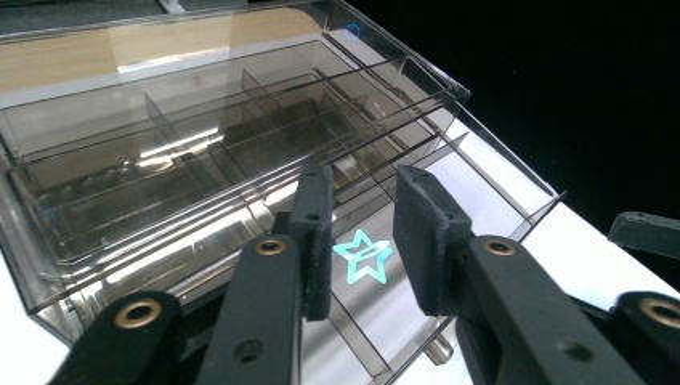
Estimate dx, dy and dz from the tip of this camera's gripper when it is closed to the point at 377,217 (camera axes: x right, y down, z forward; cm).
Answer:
(2.0, 1.7, 16.3)

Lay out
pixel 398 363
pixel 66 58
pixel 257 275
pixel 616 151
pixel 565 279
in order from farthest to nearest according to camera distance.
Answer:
pixel 616 151 → pixel 565 279 → pixel 66 58 → pixel 398 363 → pixel 257 275

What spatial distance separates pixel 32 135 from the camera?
0.19 m

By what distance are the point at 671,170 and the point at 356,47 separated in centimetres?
61.3

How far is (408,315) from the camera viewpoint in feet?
0.76

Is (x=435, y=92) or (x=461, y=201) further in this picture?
(x=461, y=201)

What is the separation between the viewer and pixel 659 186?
0.58 m

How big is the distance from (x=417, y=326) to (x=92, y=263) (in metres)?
0.19

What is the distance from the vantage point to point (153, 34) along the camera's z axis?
0.637 ft

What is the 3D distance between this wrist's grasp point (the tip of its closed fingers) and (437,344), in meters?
0.07

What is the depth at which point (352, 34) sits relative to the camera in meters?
0.26

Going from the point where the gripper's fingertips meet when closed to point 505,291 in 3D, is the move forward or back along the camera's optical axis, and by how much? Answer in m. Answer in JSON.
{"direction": "back", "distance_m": 0.051}

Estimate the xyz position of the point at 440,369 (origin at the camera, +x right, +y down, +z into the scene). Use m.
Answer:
(0.062, 0.110, 0.215)

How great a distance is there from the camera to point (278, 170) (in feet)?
0.47

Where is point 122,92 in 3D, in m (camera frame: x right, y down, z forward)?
(-0.129, -0.060, 0.205)

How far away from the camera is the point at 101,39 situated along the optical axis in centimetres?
17.6

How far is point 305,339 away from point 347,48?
0.684ft

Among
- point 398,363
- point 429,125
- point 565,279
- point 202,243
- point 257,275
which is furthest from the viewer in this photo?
point 565,279

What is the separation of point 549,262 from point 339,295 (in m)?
0.19

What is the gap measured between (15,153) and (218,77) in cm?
12.2

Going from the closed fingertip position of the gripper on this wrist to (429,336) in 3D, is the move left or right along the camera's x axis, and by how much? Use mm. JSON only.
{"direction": "right", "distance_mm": 23}

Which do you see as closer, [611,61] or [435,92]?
[435,92]

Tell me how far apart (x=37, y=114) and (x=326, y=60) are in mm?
195

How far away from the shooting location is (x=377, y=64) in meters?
0.25

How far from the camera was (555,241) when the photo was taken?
1.024 feet

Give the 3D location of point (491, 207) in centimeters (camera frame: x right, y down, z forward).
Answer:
(13.9, 1.4, 31.8)
